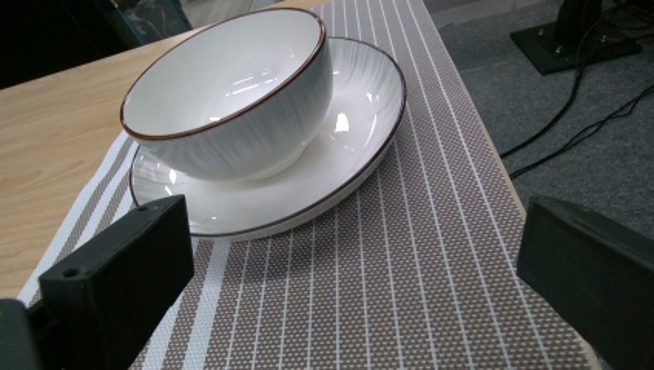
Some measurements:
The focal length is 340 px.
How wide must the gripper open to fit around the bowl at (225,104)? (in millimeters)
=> Roughly 110 mm.
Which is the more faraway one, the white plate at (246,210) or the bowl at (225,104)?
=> The bowl.
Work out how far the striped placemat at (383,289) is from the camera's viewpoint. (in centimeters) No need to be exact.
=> Roughly 15 cm.
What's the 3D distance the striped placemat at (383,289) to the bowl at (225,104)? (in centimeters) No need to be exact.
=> Roughly 16 cm.
